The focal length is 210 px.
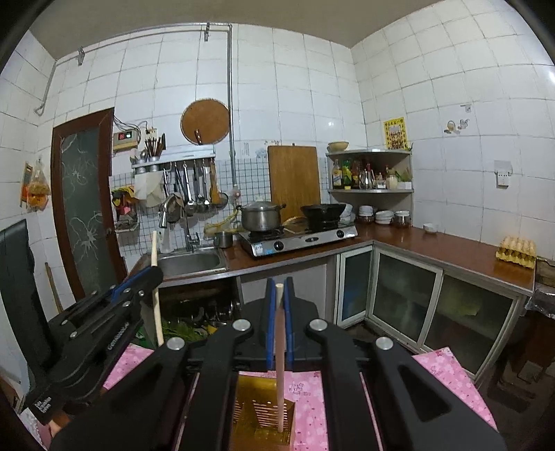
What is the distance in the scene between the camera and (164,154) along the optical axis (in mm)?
1262

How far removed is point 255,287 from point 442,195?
1.498m

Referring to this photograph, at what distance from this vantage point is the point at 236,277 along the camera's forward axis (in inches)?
40.50

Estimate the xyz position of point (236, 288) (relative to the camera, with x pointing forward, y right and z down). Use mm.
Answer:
(1056, -215, 313)

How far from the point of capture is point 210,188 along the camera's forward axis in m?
1.407

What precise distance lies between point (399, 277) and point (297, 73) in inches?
72.26

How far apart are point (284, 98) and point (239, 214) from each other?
1.043m

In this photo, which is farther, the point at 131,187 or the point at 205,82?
the point at 205,82

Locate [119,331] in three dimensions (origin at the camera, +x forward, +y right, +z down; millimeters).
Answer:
(89, -94, 61)

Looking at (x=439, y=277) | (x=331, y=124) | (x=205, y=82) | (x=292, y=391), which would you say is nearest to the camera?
(x=292, y=391)

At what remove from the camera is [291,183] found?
1660 mm

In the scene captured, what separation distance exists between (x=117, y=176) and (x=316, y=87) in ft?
5.990

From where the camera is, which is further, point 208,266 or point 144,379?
point 208,266

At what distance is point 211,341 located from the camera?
2.69 inches

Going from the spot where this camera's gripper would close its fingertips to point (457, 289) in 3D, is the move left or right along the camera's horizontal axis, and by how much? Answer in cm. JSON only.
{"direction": "right", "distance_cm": 93.2}

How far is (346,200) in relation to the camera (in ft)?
6.091

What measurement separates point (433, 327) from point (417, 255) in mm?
462

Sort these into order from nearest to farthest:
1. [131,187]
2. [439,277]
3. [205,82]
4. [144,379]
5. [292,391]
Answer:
[144,379]
[292,391]
[439,277]
[131,187]
[205,82]

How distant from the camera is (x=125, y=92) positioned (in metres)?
1.058

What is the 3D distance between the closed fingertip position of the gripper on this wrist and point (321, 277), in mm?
1237

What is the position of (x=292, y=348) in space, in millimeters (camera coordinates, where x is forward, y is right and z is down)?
(71, 5, 45)

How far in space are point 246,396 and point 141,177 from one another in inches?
52.62

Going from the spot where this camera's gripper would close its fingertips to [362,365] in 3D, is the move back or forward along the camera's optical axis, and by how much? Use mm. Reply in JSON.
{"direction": "back", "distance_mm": 66}

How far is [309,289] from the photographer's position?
1.283 m

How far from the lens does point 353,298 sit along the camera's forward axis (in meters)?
1.388

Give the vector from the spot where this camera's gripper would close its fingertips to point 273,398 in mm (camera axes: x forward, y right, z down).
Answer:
(97, -8, 199)

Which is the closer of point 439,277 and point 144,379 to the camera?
point 144,379
